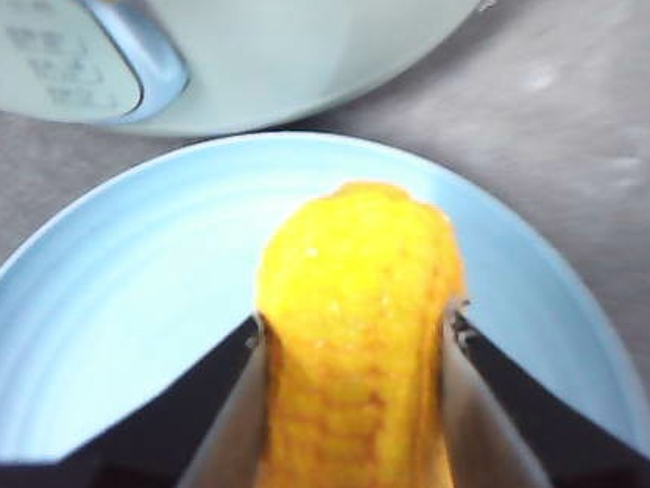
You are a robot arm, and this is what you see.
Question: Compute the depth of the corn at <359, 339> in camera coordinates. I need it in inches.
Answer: 4.6

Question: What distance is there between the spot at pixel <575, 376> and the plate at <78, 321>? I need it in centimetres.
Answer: 14.9

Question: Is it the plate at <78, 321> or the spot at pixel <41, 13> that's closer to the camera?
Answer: spot at pixel <41, 13>

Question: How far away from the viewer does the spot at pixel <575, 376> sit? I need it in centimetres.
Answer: 20.2

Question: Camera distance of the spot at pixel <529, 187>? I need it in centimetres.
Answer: 23.3

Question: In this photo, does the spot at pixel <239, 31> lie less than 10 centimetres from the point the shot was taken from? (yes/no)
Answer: No.

